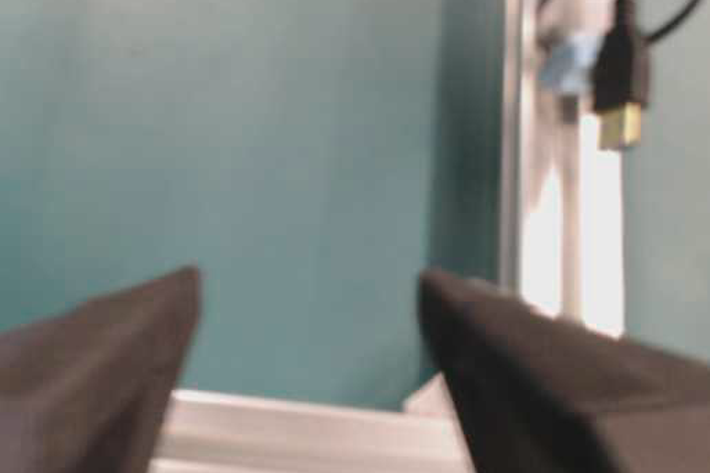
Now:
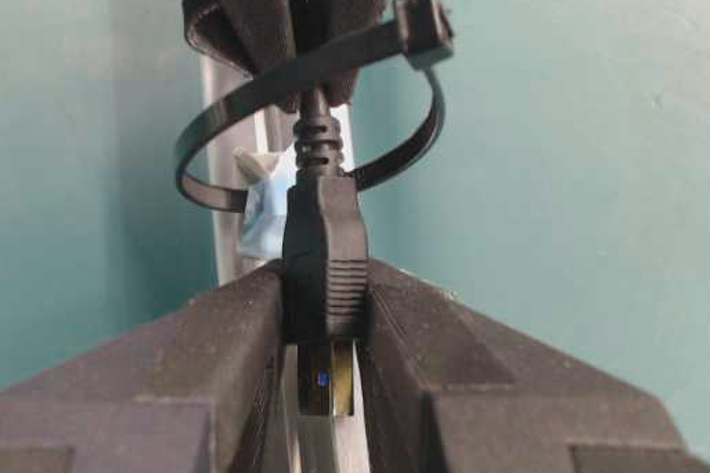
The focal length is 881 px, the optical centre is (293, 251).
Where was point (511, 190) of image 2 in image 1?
[688, 114]
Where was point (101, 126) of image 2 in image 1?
[430, 19]
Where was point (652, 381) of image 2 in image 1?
out of view
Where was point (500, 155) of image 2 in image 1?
[683, 92]
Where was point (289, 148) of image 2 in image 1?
[577, 28]
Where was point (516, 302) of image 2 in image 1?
[684, 179]
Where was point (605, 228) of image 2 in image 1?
out of view
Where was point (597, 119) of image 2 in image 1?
out of view
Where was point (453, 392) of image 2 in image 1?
on the gripper
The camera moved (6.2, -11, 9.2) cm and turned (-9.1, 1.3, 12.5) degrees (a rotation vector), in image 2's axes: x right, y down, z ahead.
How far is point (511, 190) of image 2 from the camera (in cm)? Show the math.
Match in image 1: (688, 114)
Lens distortion: small
Without the rotation = (688, 114) rotated by (9.1, -1.3, -12.5) degrees = (626, -116)
Disparity in y = -116 - 190 = -306 px
Pixels from centre = -116 - 251 = -367 px
Depth = (focal length * move down - pixels from centre * move ahead) / disparity = (881 * (-11) - (-367) * 9.2) / (-306) = (-9691 - (-3376.4)) / (-306) = -6314.6 / (-306) = 20.6 cm
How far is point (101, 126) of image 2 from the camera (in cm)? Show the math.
Match in image 1: (430, 19)
Lens distortion: small
Without the rotation = (430, 19) rotated by (9.1, -1.3, -12.5) degrees = (345, -161)
Disparity in y = -161 - 126 = -287 px
Pixels from centre = -161 - 251 = -412 px
Depth = (focal length * move down - pixels from centre * move ahead) / disparity = (881 * (-11) - (-412) * 9.2) / (-287) = (-9691 - (-3790.4)) / (-287) = -5900.6 / (-287) = 20.6 cm
